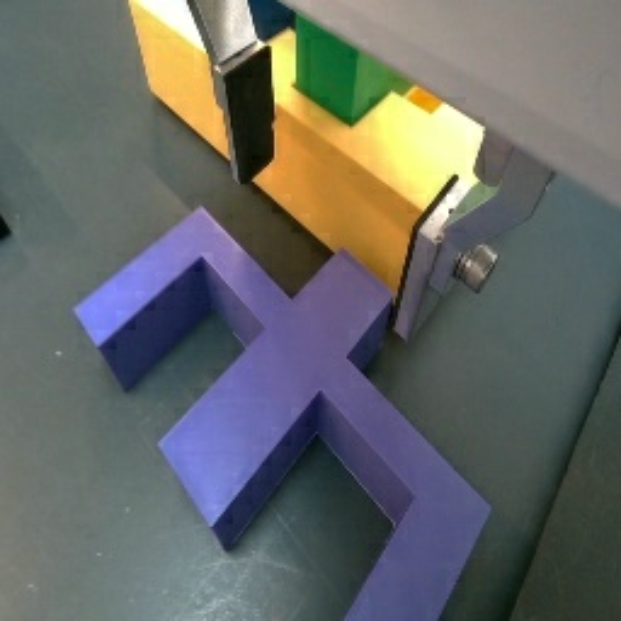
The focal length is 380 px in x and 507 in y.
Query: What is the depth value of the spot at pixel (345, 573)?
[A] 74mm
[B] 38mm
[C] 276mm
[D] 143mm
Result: D
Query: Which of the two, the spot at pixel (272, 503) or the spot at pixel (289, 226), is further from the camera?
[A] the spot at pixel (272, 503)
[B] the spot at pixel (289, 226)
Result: B
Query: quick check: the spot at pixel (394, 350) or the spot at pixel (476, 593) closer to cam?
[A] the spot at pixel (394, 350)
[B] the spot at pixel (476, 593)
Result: B
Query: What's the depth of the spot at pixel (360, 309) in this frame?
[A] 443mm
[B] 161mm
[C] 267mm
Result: B
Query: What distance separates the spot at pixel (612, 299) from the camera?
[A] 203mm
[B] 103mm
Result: A
